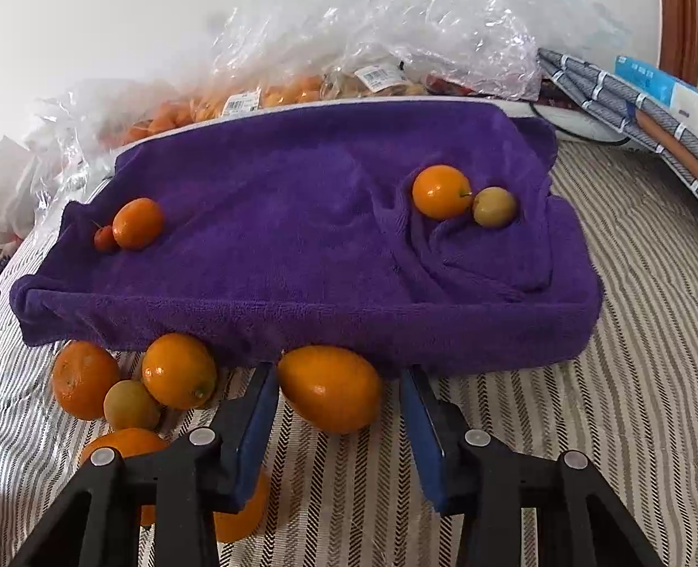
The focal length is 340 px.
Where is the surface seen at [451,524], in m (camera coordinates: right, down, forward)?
(0.036, 0.083, 0.093)

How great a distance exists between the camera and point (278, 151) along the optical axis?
26.7cm

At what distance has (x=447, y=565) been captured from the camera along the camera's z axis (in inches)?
3.27

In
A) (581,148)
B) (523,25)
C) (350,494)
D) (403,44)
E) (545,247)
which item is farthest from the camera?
(403,44)

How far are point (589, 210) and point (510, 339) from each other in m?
0.153

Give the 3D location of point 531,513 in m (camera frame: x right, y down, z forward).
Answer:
(0.067, 0.083, 0.090)

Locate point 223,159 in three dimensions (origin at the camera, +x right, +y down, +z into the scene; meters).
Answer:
(-0.109, -0.108, 0.271)

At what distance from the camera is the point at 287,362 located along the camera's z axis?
11.8 cm

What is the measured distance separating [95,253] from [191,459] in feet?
0.756

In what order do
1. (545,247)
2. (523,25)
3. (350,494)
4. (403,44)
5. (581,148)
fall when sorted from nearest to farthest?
(350,494) < (545,247) < (523,25) < (581,148) < (403,44)

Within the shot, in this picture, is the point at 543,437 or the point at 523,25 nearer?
the point at 543,437

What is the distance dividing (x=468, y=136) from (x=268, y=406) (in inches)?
9.06

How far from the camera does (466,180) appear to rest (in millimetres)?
171

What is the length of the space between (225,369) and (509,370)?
124 millimetres

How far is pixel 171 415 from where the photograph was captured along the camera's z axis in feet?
0.441

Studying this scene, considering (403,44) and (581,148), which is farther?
(403,44)

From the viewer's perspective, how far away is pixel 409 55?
0.872 feet

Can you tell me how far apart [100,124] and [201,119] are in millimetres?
130

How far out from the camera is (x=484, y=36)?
0.783 ft

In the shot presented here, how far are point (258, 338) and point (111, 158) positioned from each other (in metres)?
0.329

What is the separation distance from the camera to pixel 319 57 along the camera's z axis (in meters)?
0.332

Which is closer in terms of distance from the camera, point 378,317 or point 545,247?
point 378,317

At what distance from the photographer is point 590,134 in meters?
0.227
